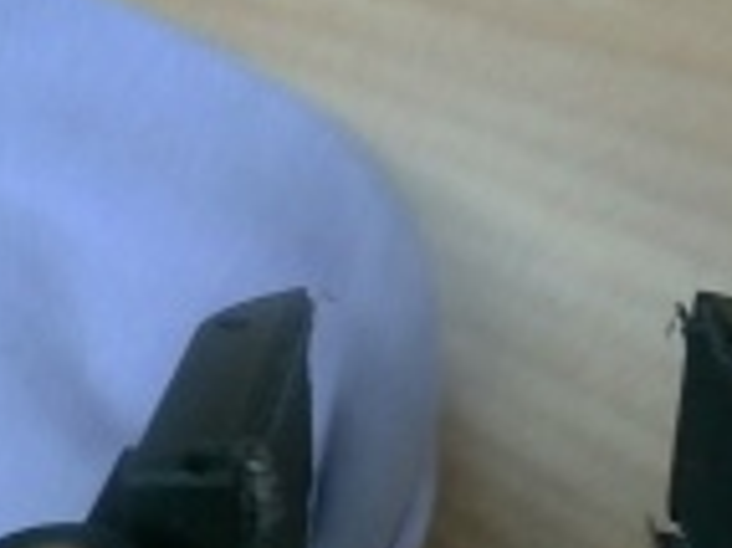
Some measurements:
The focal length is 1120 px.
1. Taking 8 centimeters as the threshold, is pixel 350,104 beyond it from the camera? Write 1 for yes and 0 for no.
1
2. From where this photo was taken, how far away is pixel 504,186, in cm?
14.7 centimeters.
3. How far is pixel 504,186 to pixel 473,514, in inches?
1.7 inches.
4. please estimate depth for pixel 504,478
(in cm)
12.9 centimeters.
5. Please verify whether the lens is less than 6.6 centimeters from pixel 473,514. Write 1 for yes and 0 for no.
0
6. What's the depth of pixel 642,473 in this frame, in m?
0.126 meters.
